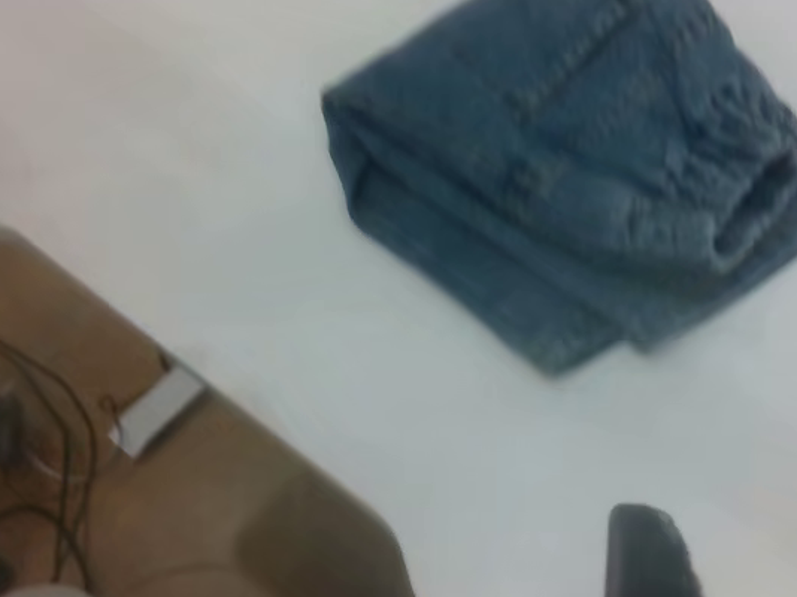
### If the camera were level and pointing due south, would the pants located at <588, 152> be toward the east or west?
West.

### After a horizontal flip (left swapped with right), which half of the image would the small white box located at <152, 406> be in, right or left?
Right.

